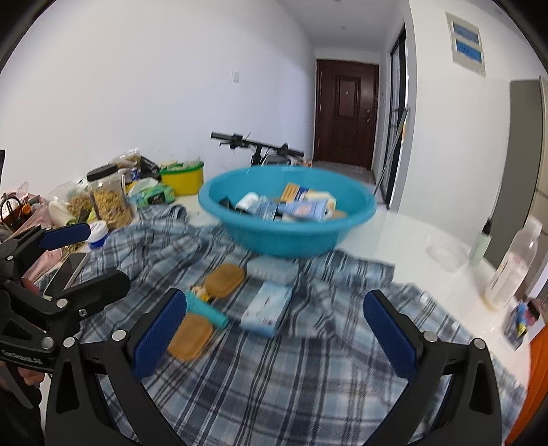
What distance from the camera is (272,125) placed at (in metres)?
1.972

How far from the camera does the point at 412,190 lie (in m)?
1.337

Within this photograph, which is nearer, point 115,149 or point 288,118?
point 115,149

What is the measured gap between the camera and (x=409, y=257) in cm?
37.0

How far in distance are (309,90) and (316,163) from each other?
1463 millimetres

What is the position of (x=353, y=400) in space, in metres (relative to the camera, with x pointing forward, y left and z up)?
(0.150, -0.082, -0.173)

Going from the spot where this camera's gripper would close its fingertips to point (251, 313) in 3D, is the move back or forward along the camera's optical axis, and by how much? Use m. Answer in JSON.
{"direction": "forward", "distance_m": 0.112}

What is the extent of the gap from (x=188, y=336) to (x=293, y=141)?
111.18 inches

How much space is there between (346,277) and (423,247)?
0.805ft

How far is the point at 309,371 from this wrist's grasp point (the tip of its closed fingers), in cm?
13.6

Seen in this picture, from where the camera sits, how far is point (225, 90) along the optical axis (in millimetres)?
1154

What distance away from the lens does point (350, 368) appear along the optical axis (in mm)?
182

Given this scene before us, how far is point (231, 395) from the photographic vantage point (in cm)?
16.6

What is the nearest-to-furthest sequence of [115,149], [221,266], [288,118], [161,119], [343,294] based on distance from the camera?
[343,294]
[221,266]
[115,149]
[161,119]
[288,118]

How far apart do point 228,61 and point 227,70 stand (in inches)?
2.84

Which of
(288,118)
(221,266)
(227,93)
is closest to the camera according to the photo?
(221,266)

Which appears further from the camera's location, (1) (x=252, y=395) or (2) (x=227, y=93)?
(2) (x=227, y=93)

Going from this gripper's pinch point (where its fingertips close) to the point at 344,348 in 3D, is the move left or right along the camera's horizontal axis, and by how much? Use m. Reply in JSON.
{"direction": "right", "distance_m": 0.082}

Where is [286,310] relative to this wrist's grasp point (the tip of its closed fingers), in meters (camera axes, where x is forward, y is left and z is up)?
(0.124, -0.016, -0.065)

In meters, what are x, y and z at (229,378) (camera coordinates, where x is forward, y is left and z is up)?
(0.184, 0.047, -0.161)

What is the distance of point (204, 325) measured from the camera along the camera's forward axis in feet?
0.736

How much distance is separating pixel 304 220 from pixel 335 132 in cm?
402.1

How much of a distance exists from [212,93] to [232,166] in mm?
566

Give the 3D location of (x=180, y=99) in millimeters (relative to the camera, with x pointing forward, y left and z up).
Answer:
(851, 471, 662)

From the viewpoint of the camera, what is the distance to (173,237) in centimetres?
39.3

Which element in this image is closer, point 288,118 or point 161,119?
point 161,119

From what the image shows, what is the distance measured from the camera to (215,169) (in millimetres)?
1308
